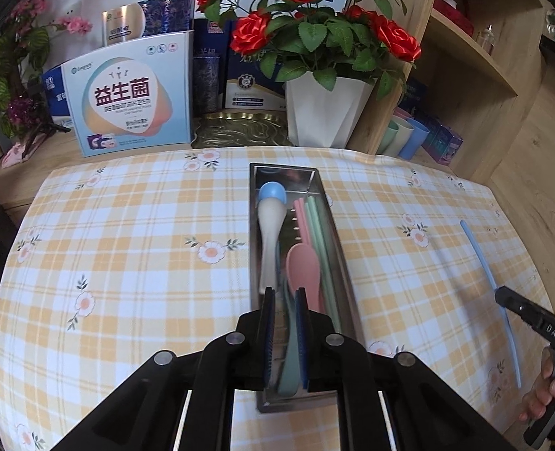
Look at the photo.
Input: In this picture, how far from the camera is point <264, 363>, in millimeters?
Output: approximately 68 millimeters
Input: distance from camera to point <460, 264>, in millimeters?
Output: approximately 306 millimeters
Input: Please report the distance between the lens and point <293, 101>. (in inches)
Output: approximately 14.9 inches
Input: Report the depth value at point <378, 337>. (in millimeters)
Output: approximately 217 millimeters
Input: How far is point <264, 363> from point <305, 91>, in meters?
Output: approximately 0.386 meters
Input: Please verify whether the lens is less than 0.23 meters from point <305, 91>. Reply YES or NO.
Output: NO
